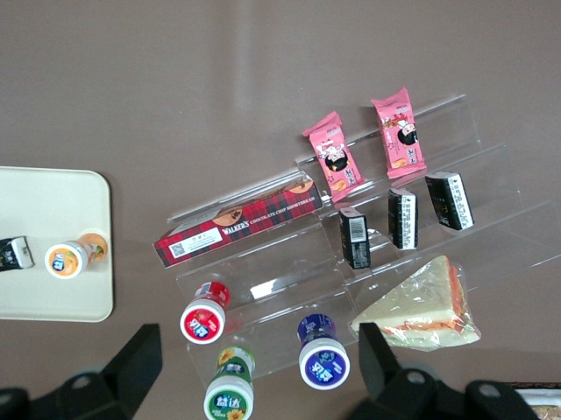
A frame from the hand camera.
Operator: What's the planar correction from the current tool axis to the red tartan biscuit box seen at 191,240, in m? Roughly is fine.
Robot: left 0.12, down 0.03
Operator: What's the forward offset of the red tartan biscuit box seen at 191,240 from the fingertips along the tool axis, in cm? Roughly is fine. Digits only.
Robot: 31
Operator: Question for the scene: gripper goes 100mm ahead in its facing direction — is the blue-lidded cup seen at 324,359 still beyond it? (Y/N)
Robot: Y
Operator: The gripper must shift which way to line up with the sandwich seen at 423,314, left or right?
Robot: right
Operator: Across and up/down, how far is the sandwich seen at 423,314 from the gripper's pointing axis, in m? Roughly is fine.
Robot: right 0.16, down 0.09
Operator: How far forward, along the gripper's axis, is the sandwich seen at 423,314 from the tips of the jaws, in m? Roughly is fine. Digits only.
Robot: 0.20
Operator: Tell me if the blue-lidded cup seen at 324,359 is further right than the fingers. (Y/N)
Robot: Y
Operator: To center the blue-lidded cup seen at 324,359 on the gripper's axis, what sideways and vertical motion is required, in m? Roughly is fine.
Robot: right 0.05, down 0.14
